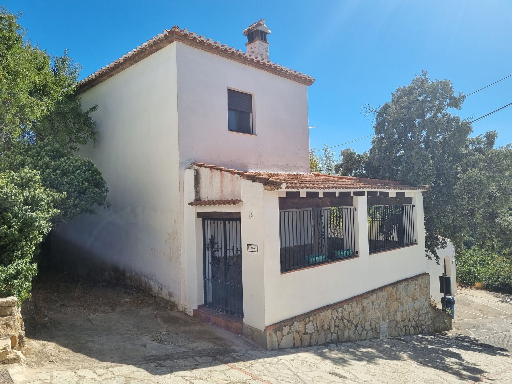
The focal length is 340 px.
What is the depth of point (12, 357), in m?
4.418
